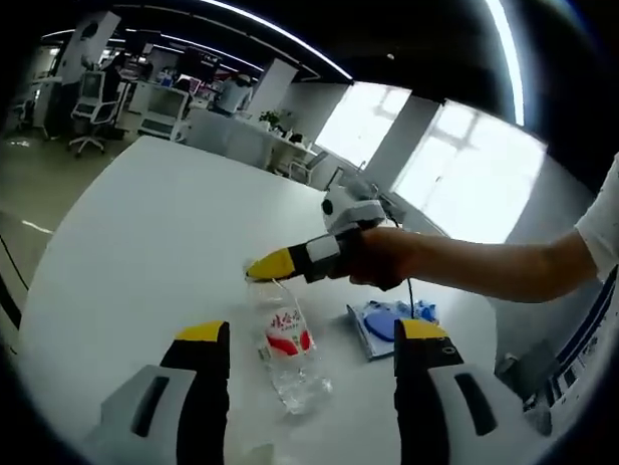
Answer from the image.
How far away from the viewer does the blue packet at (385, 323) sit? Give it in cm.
36.9 centimeters
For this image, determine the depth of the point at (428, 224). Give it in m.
2.378 meters
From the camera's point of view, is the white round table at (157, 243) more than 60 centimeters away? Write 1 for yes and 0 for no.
0
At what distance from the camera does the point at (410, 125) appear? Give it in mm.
2708 millimeters
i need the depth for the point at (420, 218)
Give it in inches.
97.4 inches
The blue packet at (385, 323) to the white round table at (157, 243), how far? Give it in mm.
429 millimeters
